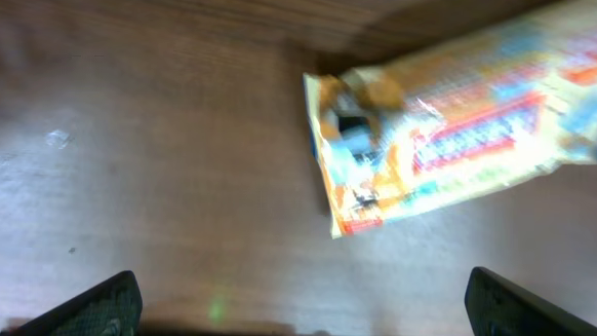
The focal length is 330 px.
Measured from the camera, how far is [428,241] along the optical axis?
309 mm

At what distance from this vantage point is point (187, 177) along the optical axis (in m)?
0.248

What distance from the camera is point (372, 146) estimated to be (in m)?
0.206

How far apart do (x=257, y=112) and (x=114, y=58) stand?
91 mm

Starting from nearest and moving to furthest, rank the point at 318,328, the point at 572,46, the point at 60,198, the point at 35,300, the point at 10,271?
the point at 572,46
the point at 60,198
the point at 10,271
the point at 35,300
the point at 318,328

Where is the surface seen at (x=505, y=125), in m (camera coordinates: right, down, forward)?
(0.132, -0.027, 0.208)

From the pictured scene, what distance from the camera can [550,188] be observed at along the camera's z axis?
0.286 m

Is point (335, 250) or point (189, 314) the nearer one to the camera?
point (335, 250)

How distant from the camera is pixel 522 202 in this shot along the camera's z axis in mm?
293

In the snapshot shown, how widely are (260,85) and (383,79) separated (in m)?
0.077

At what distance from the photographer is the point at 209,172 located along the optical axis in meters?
0.248

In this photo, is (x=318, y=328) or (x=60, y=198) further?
(x=318, y=328)

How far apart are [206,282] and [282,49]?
222 millimetres

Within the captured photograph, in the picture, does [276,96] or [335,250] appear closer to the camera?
[276,96]

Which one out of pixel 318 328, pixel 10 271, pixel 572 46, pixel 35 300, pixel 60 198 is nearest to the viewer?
pixel 572 46

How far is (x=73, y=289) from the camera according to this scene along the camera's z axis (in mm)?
303

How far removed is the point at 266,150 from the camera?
0.242m

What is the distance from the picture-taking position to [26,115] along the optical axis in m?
0.213

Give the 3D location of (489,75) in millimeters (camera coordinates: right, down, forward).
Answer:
(110, -53, 188)

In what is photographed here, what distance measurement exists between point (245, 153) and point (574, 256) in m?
0.361

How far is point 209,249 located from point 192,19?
7.26 inches

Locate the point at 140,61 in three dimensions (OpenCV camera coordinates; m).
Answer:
(-0.095, -0.064, 0.201)

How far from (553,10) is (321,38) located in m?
0.138
